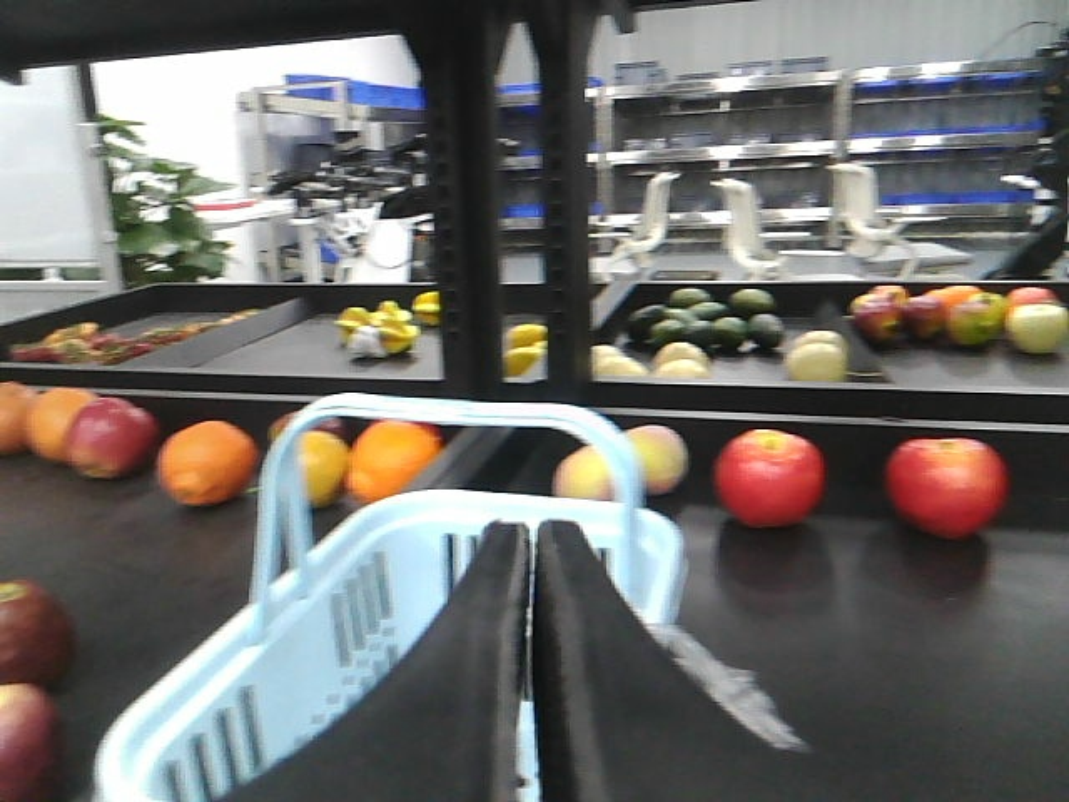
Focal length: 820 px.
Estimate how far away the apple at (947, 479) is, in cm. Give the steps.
Real size ≈ 9.0 cm
Opposite edges: (947, 438), (947, 537)
Size in pixels = 537 − 438 = 99 px
Distance = focal length × real size ÷ size in pixels = 820 × 9.0 ÷ 99 = 74.5 cm
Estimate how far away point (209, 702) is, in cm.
36.6
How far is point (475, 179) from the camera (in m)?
0.969
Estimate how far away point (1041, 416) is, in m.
0.917
